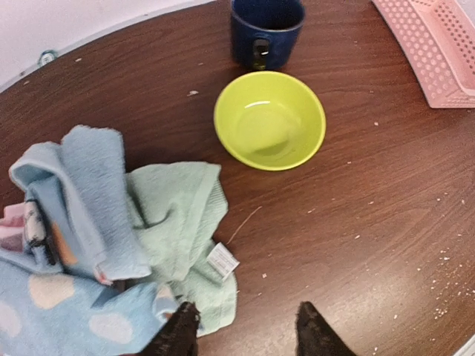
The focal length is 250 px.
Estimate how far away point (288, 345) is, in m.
0.249
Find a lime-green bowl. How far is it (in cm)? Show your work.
Location: (269, 116)
Opposite edges: (214, 120), (325, 120)
Apparent span = 325 - 214 = 111 px
Real span ≈ 11.5 cm
Distance = focal length · real span / apparent span = 250 · 11.5 / 111 = 25.9 cm
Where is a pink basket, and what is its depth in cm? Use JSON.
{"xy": [418, 31], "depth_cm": 29.0}
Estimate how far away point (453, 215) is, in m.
0.292
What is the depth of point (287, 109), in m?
0.284
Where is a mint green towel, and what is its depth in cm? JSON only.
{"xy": [177, 203], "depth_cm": 24.3}
